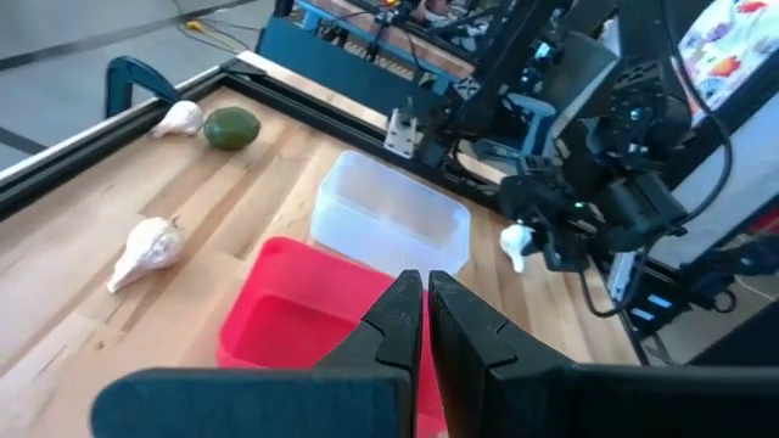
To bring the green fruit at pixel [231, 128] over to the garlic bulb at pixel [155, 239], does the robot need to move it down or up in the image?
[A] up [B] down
B
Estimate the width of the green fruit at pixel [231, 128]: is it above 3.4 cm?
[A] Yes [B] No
A
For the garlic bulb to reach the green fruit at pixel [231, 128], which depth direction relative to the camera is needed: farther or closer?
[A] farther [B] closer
A
